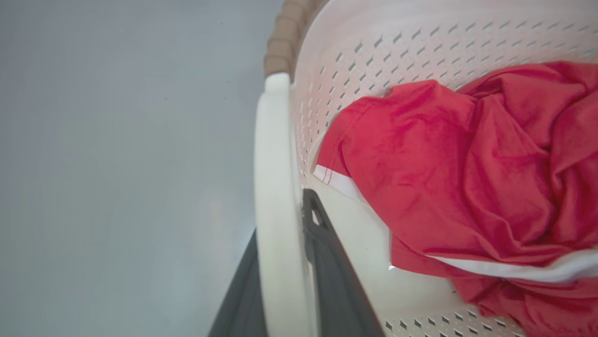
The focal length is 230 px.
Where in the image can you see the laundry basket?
(420, 42)

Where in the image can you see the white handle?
(275, 186)

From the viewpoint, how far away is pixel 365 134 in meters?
0.178

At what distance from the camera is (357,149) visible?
0.587 ft
